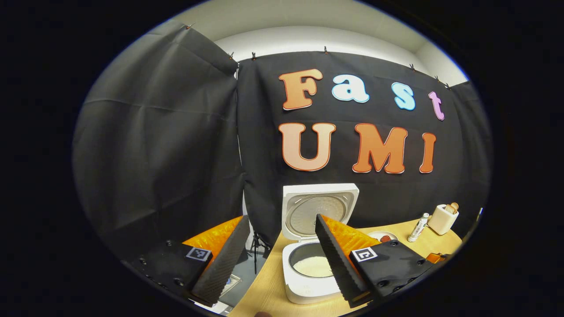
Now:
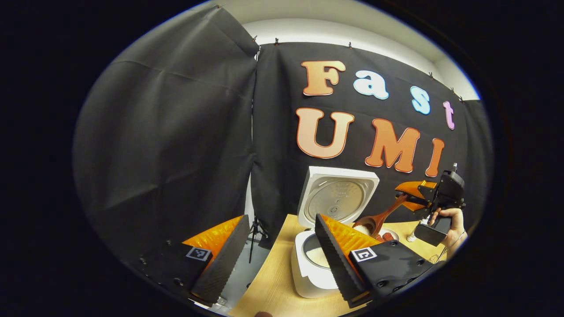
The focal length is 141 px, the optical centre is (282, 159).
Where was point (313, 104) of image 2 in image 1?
[294, 118]
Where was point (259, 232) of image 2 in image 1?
[260, 245]
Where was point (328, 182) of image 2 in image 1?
[303, 200]
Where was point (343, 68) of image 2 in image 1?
[320, 75]
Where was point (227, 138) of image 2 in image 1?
[214, 160]
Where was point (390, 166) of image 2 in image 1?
[380, 169]
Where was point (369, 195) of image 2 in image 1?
[351, 206]
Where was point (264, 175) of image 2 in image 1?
[256, 191]
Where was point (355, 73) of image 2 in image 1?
[332, 79]
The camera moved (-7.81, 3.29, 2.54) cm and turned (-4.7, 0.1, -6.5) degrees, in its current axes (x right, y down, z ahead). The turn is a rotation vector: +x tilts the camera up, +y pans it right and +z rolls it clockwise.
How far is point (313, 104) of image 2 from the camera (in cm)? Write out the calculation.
In image 1: (294, 118)
Lens distortion: too large to triangulate
Depth by eye ≈ 74.3 cm
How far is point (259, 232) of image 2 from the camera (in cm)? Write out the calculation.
In image 1: (260, 245)
Lens distortion: too large to triangulate
Depth by eye ≈ 107.9 cm
